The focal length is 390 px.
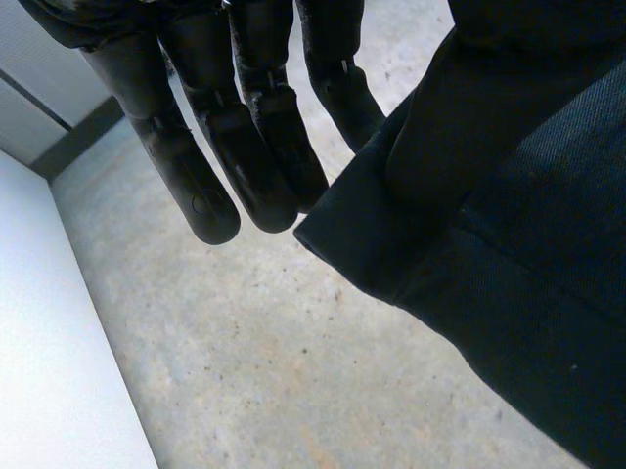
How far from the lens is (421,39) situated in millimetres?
893

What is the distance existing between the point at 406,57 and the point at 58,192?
1.067 metres

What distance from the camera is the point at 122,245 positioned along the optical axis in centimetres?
92.6

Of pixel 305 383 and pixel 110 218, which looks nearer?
pixel 305 383

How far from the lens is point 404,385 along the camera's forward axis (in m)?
0.539

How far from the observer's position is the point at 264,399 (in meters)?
0.605

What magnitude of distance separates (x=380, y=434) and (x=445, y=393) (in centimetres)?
10.5

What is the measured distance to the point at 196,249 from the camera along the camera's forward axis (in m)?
0.828

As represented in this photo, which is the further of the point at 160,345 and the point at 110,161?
the point at 110,161

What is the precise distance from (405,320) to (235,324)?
0.304m

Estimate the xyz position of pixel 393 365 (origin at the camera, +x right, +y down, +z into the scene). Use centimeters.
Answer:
(11.6, 18.7, 55.8)

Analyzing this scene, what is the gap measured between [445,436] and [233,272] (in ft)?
1.521

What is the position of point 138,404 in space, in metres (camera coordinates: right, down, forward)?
(-0.317, 0.301, 0.688)

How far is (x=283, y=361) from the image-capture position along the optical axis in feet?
2.052

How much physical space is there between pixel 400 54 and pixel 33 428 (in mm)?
970

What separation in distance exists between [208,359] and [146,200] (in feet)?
1.622

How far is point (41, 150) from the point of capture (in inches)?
43.11

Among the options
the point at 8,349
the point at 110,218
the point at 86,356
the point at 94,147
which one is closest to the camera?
the point at 8,349

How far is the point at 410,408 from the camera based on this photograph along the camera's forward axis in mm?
522

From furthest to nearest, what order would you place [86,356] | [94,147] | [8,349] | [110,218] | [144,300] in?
[94,147]
[110,218]
[144,300]
[86,356]
[8,349]

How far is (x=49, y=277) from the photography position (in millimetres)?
787

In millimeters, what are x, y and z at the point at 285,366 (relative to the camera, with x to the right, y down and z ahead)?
(-47, 209, 619)

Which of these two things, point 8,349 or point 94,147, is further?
point 94,147
